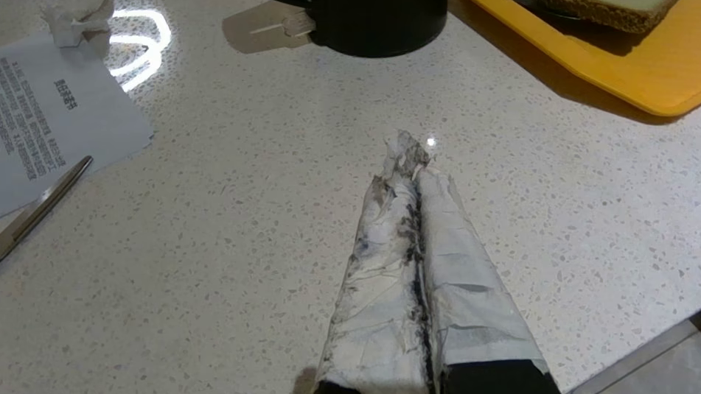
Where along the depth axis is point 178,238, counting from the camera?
about 35.1 centimetres
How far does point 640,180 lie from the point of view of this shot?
about 34.3 centimetres
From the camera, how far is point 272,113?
about 42.2 centimetres
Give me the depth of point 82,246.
about 35.7 centimetres
